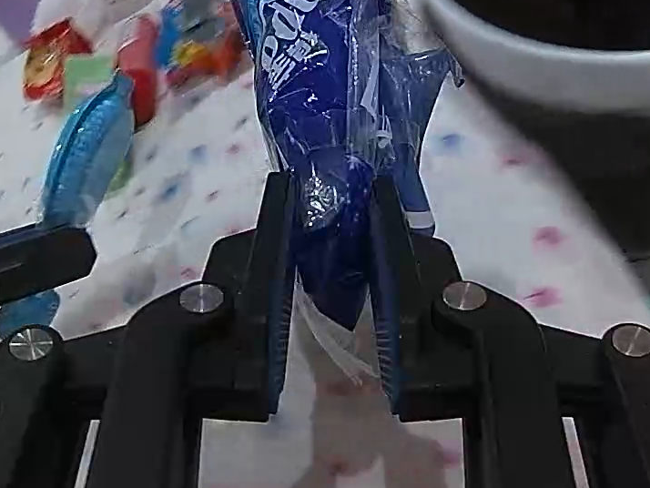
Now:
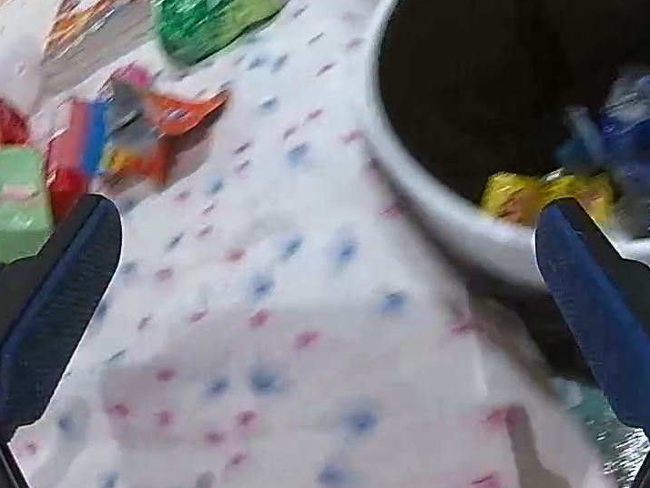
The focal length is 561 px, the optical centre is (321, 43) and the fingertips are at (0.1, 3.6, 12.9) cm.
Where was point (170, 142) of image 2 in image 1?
[237, 39]
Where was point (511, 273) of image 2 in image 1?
[547, 94]
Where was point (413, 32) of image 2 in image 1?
out of view
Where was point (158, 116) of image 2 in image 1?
[226, 18]
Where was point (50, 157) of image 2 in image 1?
[120, 62]
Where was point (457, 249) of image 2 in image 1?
[502, 84]
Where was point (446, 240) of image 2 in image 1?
[493, 79]
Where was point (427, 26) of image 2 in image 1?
out of view
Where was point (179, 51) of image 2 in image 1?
out of view
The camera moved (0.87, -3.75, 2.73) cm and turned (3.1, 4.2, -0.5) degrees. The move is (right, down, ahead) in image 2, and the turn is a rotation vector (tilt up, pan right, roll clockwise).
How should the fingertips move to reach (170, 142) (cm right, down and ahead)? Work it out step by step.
Same point in image 1: (237, 39)
Lens distortion: small
With the camera's turn undone = (237, 39) rotated by (-3.1, -4.2, 0.5) degrees = (194, 69)
Parallax in y = 69 - 142 = -73 px
Pixels from centre = 69 - 43 = 26 px
Depth = (focal length * move down - pixels from centre * move ahead) / parallax = (561 * (-3.75) - 26 * 2.73) / (-73) = (-2103.75 - 70.98) / (-73) = -2174.73 / (-73) = 29.8 cm
Right of the camera: about -8.3 cm
Down from the camera: about 5.4 cm
Offset = (right, down, depth) - fingertips = (-8.3, 5.4, 29.8) - (0.1, 3.6, 12.9) = (-8.4, 1.8, 16.9) cm
Is that point where the fingertips would close? no
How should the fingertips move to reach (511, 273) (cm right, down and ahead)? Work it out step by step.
Same point in image 1: (547, 94)
Lens distortion: too large to triangulate
Depth by eye: about 14.0 cm
Right of the camera: about 5.3 cm
Down from the camera: about 6.4 cm
Offset = (right, down, depth) - fingertips = (5.3, 6.4, 14.0) - (0.1, 3.6, 12.9) = (5.2, 2.8, 1.1) cm
Is that point where the fingertips would close? no
